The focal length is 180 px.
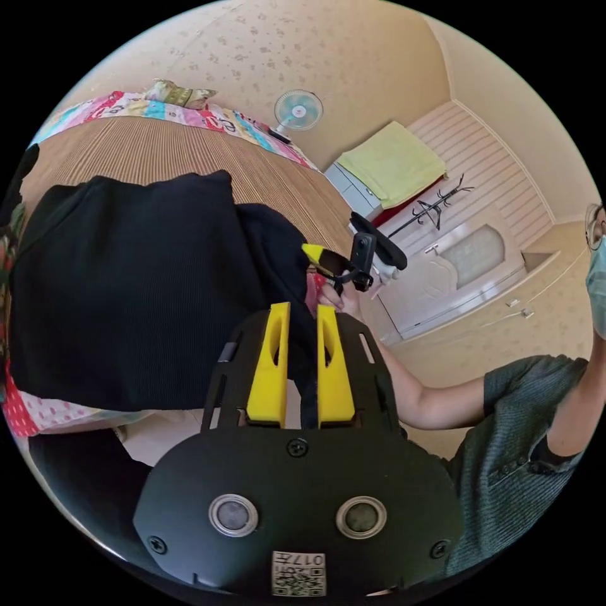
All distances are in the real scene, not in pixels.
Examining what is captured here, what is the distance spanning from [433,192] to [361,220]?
2.037 metres

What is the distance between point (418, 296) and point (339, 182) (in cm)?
212.1

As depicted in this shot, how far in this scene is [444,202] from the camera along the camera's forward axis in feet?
5.772

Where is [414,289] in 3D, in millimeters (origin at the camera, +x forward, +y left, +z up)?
(2519, -1746, 312)

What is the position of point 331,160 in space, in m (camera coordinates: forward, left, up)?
(2.135, -0.410, 2.259)

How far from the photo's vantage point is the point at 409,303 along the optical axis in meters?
2.635

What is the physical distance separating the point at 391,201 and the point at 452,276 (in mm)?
1417

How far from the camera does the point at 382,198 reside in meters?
1.935

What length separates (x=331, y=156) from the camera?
2.052 meters

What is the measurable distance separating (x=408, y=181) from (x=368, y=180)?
0.530 metres

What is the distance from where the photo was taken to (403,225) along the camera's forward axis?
224.6cm

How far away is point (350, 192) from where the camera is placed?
2.163 m

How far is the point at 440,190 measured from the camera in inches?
66.70

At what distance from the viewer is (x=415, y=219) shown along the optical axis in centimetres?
210.1

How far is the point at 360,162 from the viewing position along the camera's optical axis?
1.934 meters

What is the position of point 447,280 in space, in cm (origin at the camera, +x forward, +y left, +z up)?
(215.1, -214.0, 42.6)
